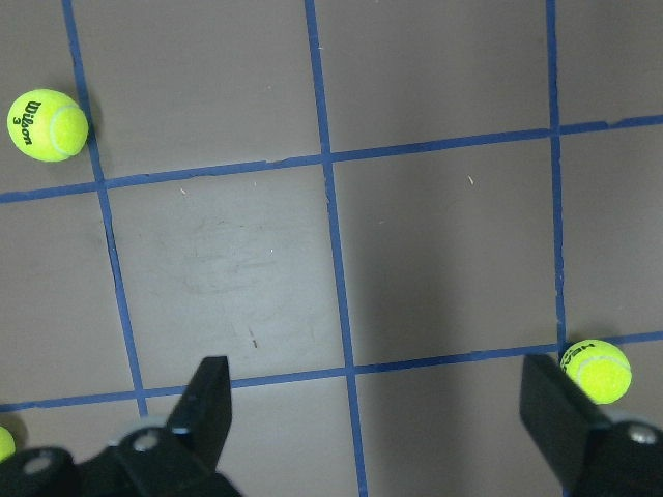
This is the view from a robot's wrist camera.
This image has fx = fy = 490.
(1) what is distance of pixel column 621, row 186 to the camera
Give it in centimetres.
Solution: 52
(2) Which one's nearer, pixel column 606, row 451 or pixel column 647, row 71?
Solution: pixel column 606, row 451
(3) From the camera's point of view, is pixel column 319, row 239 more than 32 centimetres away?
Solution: yes
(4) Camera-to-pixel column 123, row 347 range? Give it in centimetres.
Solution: 54
